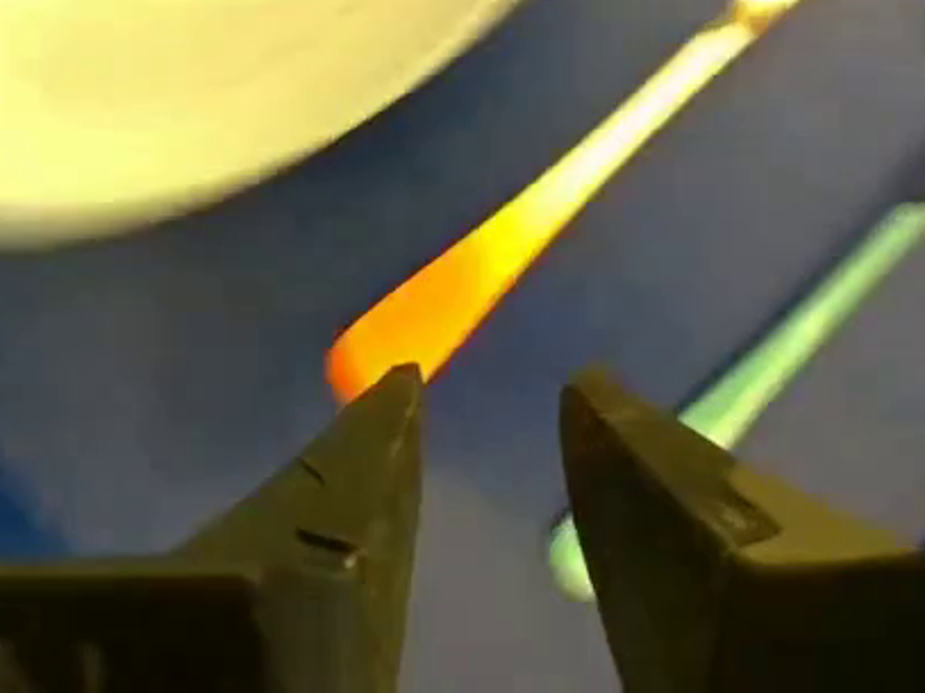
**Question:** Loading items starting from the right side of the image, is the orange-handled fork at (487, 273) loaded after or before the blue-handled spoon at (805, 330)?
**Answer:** After

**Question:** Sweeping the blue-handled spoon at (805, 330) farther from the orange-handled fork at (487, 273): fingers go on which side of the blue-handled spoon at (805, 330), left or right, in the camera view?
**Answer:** Left

